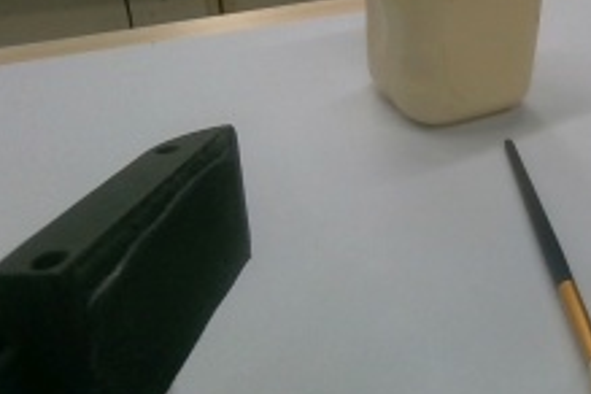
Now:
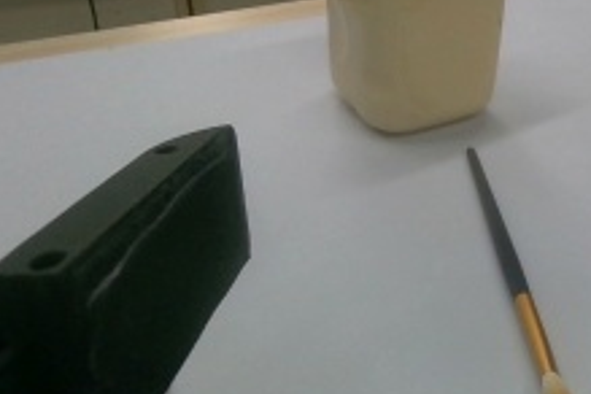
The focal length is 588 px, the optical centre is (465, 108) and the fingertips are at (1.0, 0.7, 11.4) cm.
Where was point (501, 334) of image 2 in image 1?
[544, 322]
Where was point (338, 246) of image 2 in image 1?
[378, 235]
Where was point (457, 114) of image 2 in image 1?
[495, 107]
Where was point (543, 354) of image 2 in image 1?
[590, 341]
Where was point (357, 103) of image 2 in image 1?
[395, 96]
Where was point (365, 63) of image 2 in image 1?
[404, 56]
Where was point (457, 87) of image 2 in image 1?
[495, 79]
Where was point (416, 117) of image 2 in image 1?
[455, 109]
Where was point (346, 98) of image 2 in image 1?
[384, 91]
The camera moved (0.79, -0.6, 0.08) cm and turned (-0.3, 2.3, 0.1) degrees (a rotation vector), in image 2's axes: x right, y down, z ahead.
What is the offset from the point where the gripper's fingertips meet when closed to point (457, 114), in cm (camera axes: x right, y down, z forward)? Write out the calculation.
Match in image 1: (495, 107)
Lens distortion: small
Without the rotation = (495, 107) rotated by (0.3, -2.3, -0.1) degrees = (471, 104)
Shift in x = 471 - 457 = 14 px
Pixels from centre = 471 - 465 = 6 px
Depth = (focal length × move right - pixels from centre × move ahead) / shift = (588 × 0.79 - 6 × 0.08) / 14 = (464.52 - 0.48) / 14 = 464.04 / 14 = 33.1 cm
Right of the camera = (x - centre x) × depth / focal length = (457 - 465) × 33.1 / 588 = -0.5 cm
Down from the camera = (y - centre y) × depth / focal length = (114 - 108) × 33.1 / 588 = 0.3 cm
From the fingertips = (right, down, depth) - fingertips = (-0.5, 0.3, 33.1) - (1.0, 0.7, 11.4) = (-1.5, -0.4, 21.7) cm
Between the fingers? no
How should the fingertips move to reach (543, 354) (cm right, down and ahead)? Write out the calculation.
Match in image 1: (590, 341)
Lens distortion: small
Without the rotation = (590, 341) rotated by (0.3, -2.3, -0.1) degrees = (566, 335)
Shift in x = 566 - 543 = 23 px
Pixels from centre = 566 - 465 = 101 px
Depth = (focal length × move right - pixels from centre × move ahead) / shift = (588 × 0.79 - 101 × 0.08) / 23 = (464.52 - 8.08) / 23 = 456.44 / 23 = 19.8 cm
Right of the camera = (x - centre x) × depth / focal length = (543 - 465) × 19.8 / 588 = 2.6 cm
Down from the camera = (y - centre y) × depth / focal length = (354 - 108) × 19.8 / 588 = 8.3 cm
From the fingertips = (right, down, depth) - fingertips = (2.6, 8.3, 19.8) - (1.0, 0.7, 11.4) = (1.6, 7.6, 8.4) cm
Between the fingers? no
